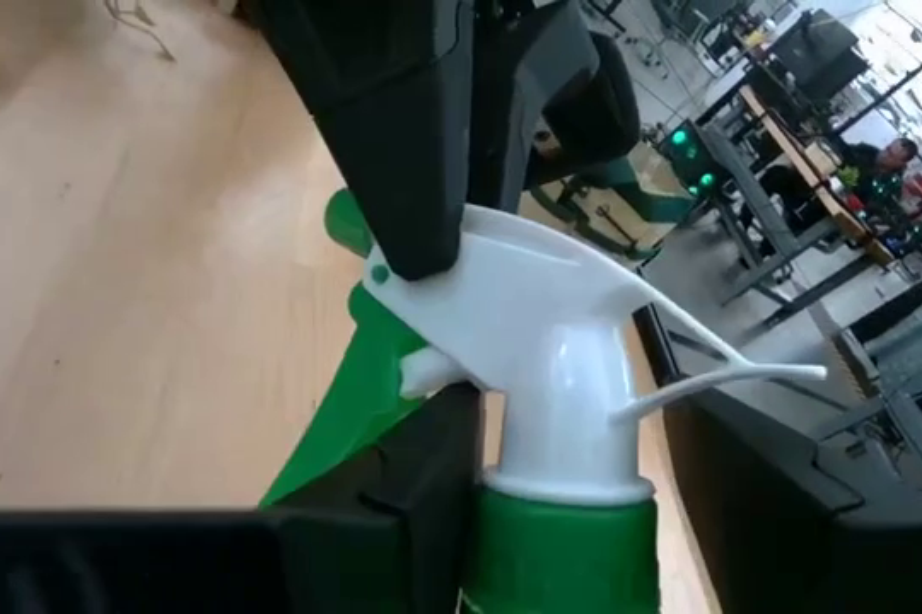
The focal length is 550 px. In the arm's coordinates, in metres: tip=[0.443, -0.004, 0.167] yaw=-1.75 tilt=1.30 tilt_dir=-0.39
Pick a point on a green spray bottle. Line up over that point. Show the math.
Green spray bottle: pixel (509, 324)
Going straight down, the gripper lands at: (583, 398)
Error right in the image: about -0.021 m
Error up in the image: about 0.004 m
Image right, in the arm's axes = (cos(yaw), sin(yaw)) = (cos(-1.75), sin(-1.75)) = (-0.178, -0.984)
Image up, in the arm's axes = (-sin(yaw), cos(yaw)) = (0.984, -0.178)
Move = error right * image right + error up * image up = -0.021 * (-0.178, -0.984) + 0.004 * (0.984, -0.178) = (0.008, 0.020) m
Target = tip + move = (0.443, -0.004) + (0.008, 0.020) = (0.451, 0.016) m
Distance to move = sqrt(0.008^2 + 0.020^2) = 0.022 m
Lined up already (within 0.02 m)? 0.022 >= 0.02, so no
